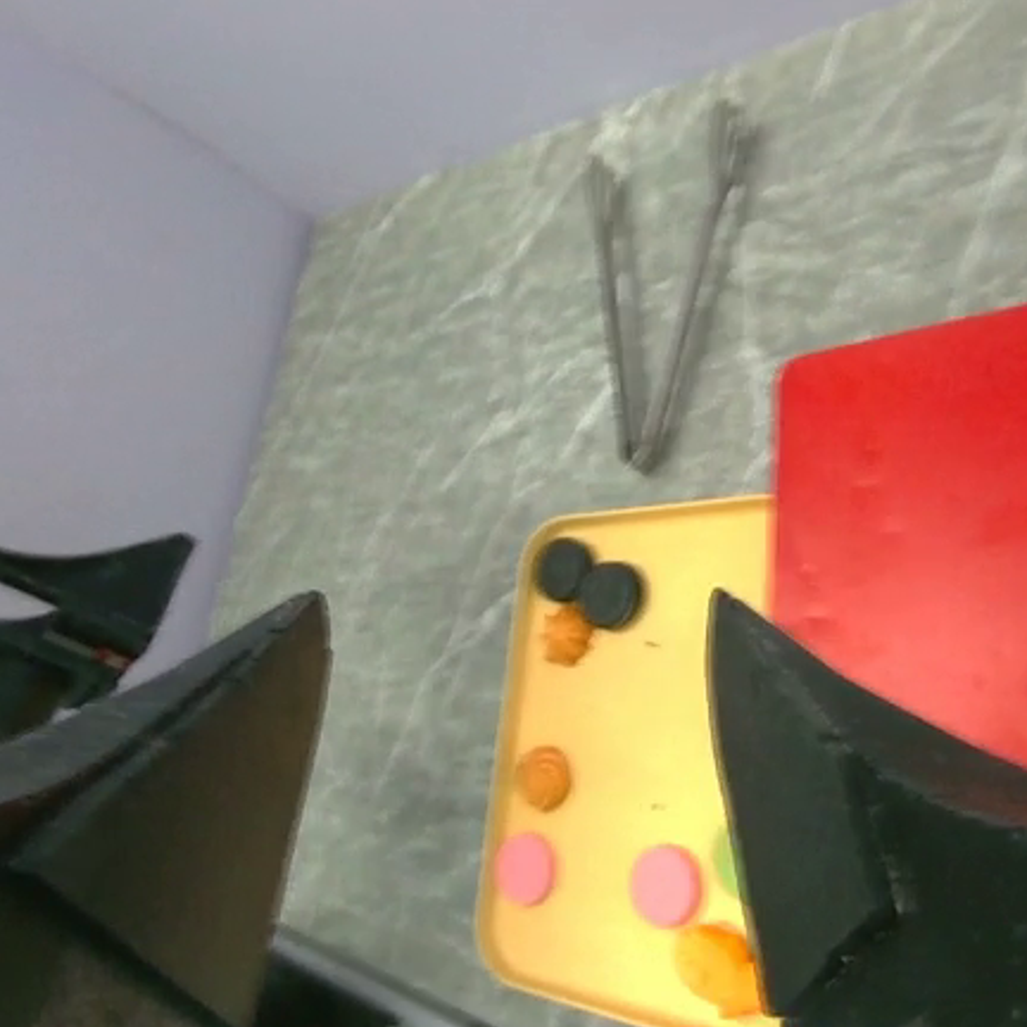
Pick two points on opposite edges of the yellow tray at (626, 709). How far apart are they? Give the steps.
Actual size ≈ 31.0 cm
Opposite edges: (621, 511), (628, 1020)
Size in the image = √((628 − 621)² + (1020 − 511)²) = 509 px
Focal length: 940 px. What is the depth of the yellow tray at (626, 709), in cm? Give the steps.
Depth = focal length × actual size ÷ size in the image = 940 × 31.0 ÷ 509 = 57.2 cm
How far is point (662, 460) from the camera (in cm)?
64.2
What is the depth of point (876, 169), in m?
0.600
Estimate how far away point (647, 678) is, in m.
0.593
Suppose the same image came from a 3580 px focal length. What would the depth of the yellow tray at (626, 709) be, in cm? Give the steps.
Depth = focal length × actual size ÷ size in the image = 3580 × 31.0 ÷ 509 = 218.0 cm
